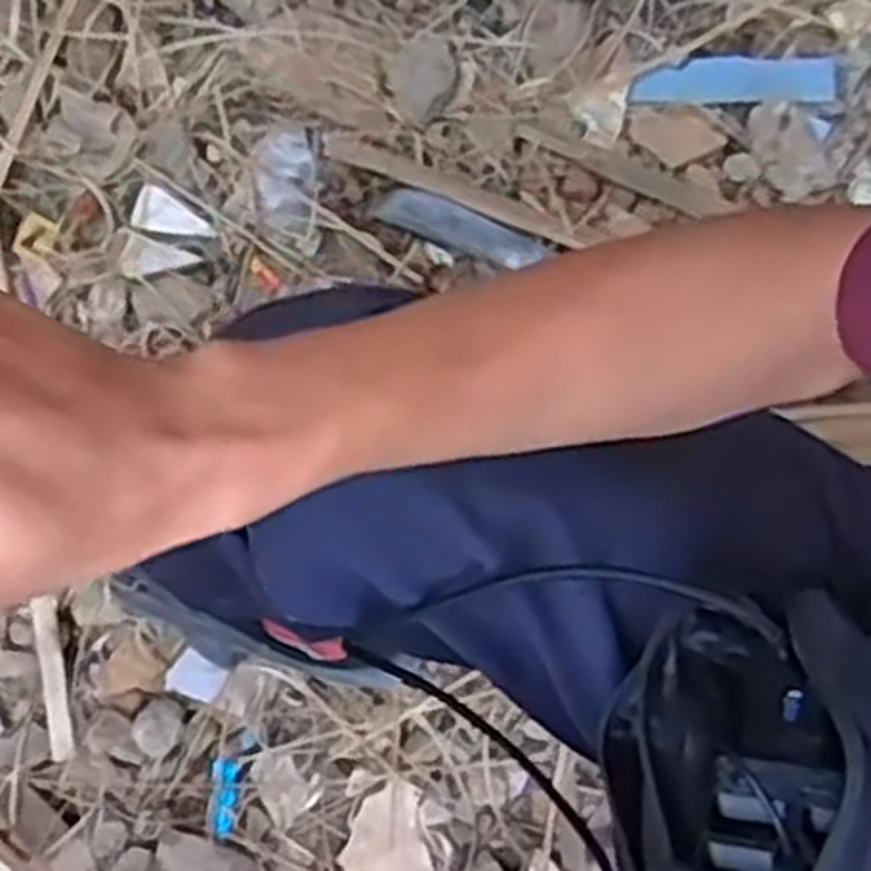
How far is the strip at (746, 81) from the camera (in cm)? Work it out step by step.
Edges: (633, 81), (839, 80)
Actual span ≈ 18.6 cm
Apparent span = sqrt((839 - 633)^2 + (81 - 80)^2) = 206 px
Focal length ≈ 1230 px
Depth = focal length * actual span / apparent span = 1230 * 18.6 / 206 = 111.1 cm
